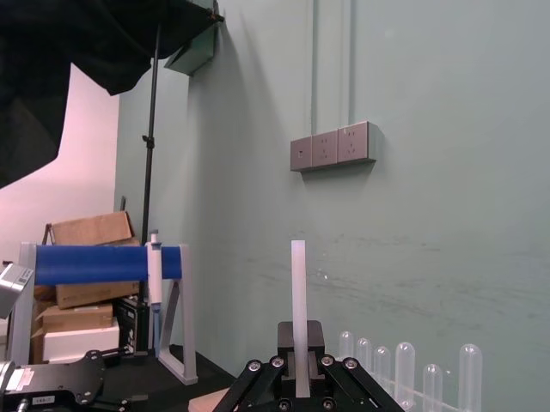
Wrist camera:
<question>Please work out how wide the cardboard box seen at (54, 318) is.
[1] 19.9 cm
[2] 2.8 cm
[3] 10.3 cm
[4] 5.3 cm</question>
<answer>[3] 10.3 cm</answer>
